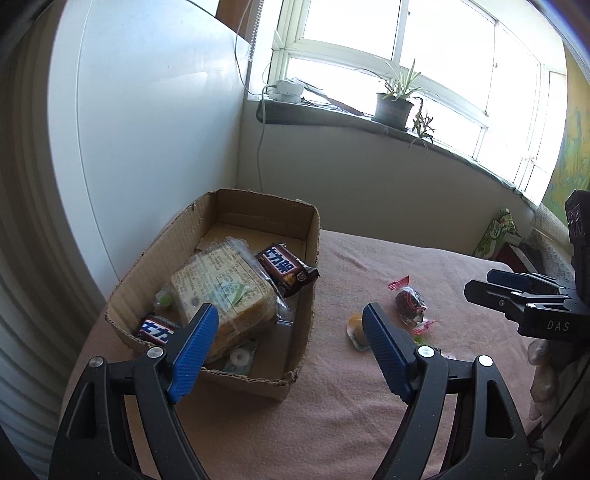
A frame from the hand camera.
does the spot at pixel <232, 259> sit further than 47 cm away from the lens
No.

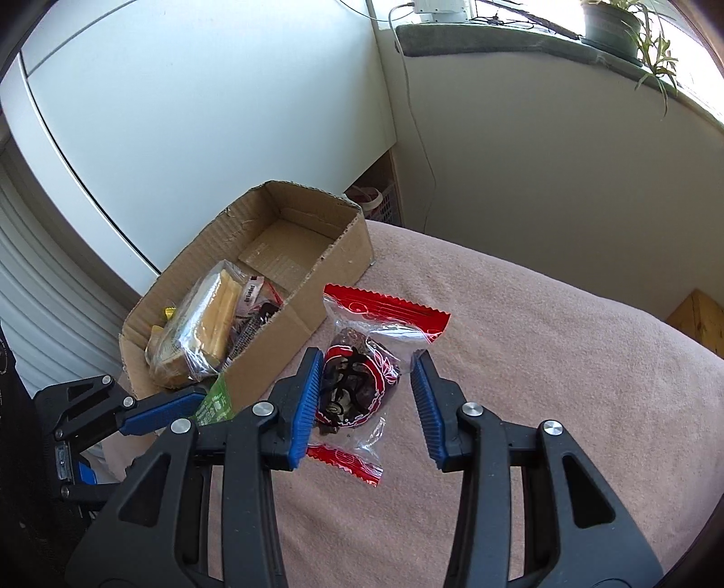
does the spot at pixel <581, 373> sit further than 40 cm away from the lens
No.

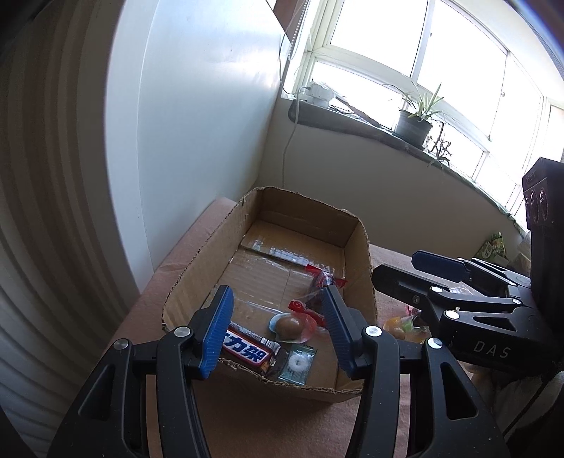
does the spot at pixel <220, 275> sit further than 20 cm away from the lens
Yes.

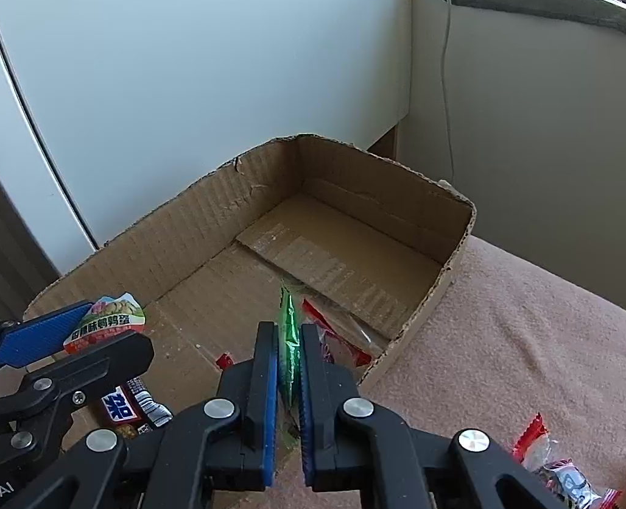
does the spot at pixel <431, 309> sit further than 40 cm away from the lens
No.

